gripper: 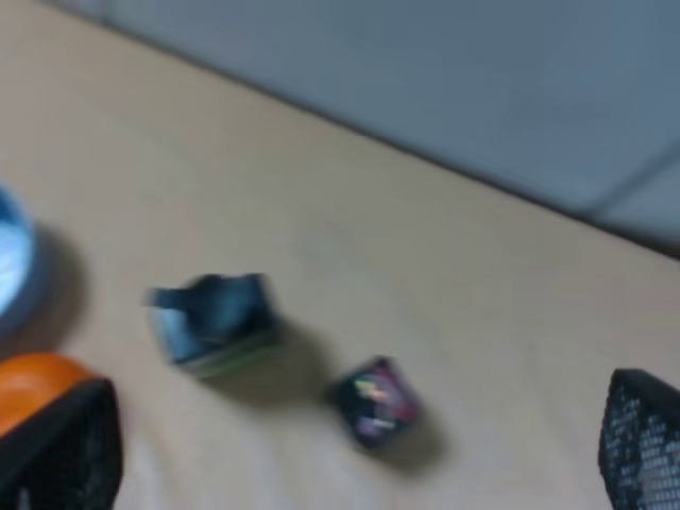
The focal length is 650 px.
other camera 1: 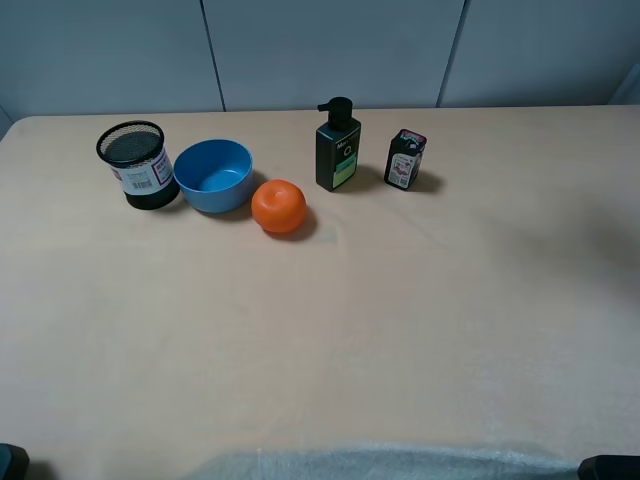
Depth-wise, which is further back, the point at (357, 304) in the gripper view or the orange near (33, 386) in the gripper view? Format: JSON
{"value": "point at (357, 304) in the gripper view"}
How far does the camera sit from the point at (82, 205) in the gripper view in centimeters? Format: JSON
{"value_cm": 46.9}
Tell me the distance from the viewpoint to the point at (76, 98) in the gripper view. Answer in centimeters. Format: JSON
{"value_cm": 49.0}
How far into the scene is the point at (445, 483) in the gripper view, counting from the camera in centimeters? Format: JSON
{"value_cm": 43.6}
